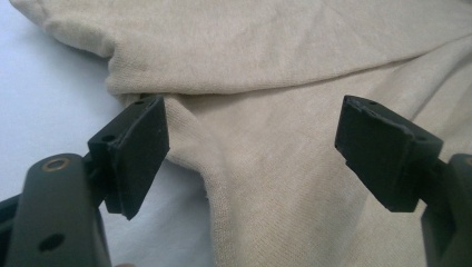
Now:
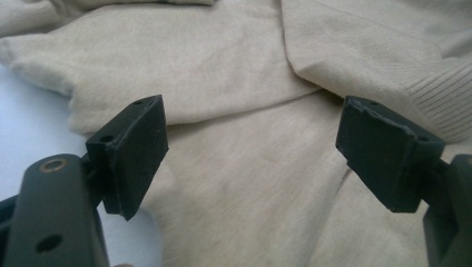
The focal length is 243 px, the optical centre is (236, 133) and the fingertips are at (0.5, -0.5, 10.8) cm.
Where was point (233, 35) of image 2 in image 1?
[266, 12]
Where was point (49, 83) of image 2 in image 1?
[87, 42]
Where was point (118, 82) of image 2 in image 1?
[156, 47]
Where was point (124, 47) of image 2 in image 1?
[157, 15]
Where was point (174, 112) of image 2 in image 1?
[212, 81]
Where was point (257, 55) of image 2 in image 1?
[291, 33]
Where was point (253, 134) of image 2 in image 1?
[288, 109]
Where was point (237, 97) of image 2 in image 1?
[273, 72]
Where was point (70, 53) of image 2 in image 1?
[106, 16]
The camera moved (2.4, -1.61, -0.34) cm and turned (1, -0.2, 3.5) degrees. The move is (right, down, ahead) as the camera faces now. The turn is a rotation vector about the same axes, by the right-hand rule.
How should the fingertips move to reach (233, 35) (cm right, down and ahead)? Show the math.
Match in image 1: (266, 12)
Lens distortion: small
Without the rotation = (266, 12) rotated by (-1, 0.2, -3.5) degrees = (259, 16)
Shift in x = 259 − 233 = 26 px
Pixels from centre = 259 − 236 = 23 px
Depth = (focal length × move right − pixels from centre × move ahead) / shift = (243 × 2.4 − 23 × (-0.34)) / 26 = (583.2 − (-7.82)) / 26 = 591.02 / 26 = 22.7 cm
Right of the camera = (x − centre x) × depth / focal length = (233 − 236) × 22.7 / 243 = -0.3 cm
Down from the camera = (y − centre y) × depth / focal length = (35 − 133) × 22.7 / 243 = -9.2 cm
Offset = (right, down, depth) − fingertips = (-0.3, -9.2, 22.7) − (0.5, -0.5, 10.8) = (-0.8, -8.7, 11.9) cm
Between the fingers? no
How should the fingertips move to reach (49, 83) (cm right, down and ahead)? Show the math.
Match in image 1: (87, 42)
Lens distortion: small
Without the rotation = (87, 42) rotated by (-1, 0.2, -3.5) degrees = (84, 56)
Shift in x = 84 − 49 = 35 px
Pixels from centre = 84 − 236 = -152 px
Depth = (focal length × move right − pixels from centre × move ahead) / shift = (243 × 2.4 − (-152) × (-0.34)) / 35 = (583.2 − 51.68) / 35 = 531.52 / 35 = 15.2 cm
Right of the camera = (x − centre x) × depth / focal length = (49 − 236) × 15.2 / 243 = -11.7 cm
Down from the camera = (y − centre y) × depth / focal length = (83 − 133) × 15.2 / 243 = -3.1 cm
Offset = (right, down, depth) − fingertips = (-11.7, -3.1, 15.2) − (0.5, -0.5, 10.8) = (-12.2, -2.6, 4.4) cm
Between the fingers? no
